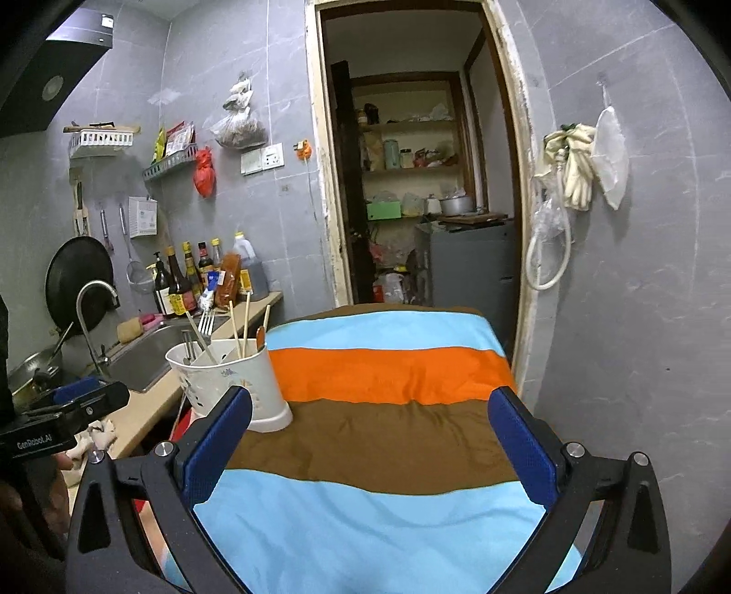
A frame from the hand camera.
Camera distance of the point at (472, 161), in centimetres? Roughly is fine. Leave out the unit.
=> 180
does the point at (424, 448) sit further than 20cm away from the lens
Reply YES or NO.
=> YES
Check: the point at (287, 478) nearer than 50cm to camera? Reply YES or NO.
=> YES
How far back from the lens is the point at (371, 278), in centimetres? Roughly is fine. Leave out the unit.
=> 191
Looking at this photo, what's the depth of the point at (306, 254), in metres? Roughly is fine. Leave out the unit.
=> 0.98
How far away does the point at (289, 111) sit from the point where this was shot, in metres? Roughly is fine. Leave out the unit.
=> 0.78
